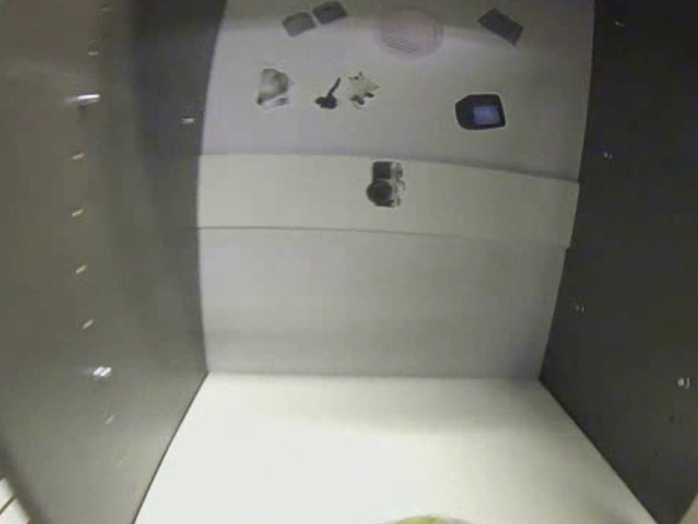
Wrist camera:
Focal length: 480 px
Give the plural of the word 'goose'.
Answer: The plural of 'goose' is 'geese'.
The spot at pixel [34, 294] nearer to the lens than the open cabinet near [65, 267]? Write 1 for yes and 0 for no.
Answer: 1
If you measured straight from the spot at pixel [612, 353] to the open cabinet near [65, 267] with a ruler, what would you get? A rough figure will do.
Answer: The actual distance between the spot at pixel [612, 353] and the open cabinet near [65, 267] is close to 40 centimetres.
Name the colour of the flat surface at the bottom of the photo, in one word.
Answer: White
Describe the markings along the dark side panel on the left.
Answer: It has a column of small, shiny spots running down it.
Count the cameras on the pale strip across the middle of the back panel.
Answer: There is one camera on the strip.
